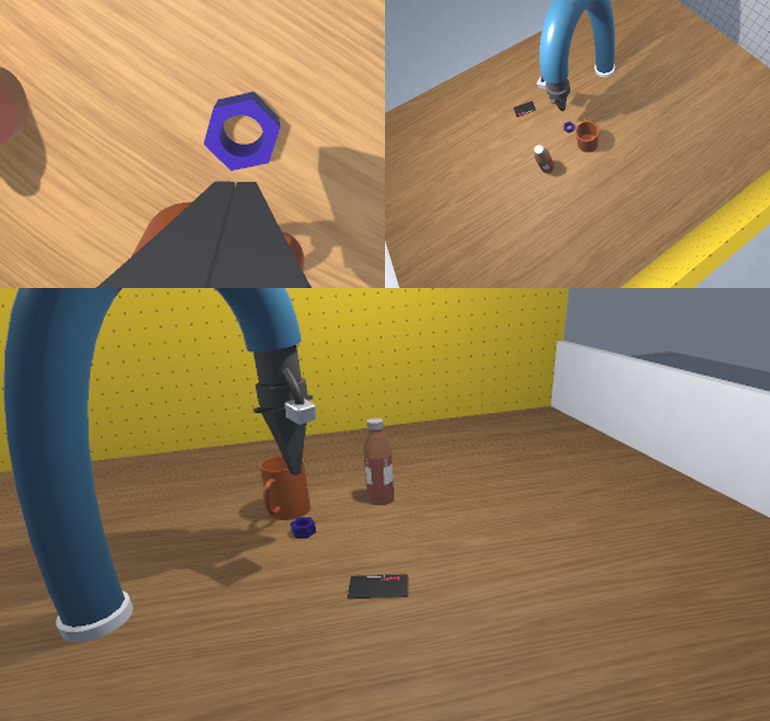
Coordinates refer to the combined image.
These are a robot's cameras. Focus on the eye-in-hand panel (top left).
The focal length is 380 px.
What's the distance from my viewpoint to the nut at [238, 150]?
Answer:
22.4 cm
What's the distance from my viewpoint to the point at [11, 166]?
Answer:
27.9 cm
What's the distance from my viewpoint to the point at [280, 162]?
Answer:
23.4 cm
